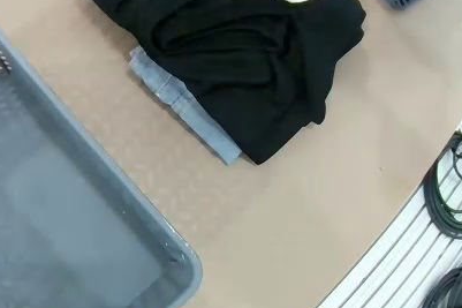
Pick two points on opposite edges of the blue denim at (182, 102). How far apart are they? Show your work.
Real span ≈ 15.5 cm
Edge pixels: (131, 51), (237, 156)
Apparent span = √((237 - 131)² + (156 - 51)²) = 149 px
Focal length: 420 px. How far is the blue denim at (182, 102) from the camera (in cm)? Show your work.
Distance from the camera = focal length · real span / apparent span = 420 · 15.5 / 149 = 43.7 cm
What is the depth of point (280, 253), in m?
0.438
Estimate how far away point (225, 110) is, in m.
0.397
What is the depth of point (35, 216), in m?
0.414
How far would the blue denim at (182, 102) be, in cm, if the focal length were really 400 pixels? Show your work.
Distance from the camera = focal length · real span / apparent span = 400 · 15.5 / 149 = 41.6 cm
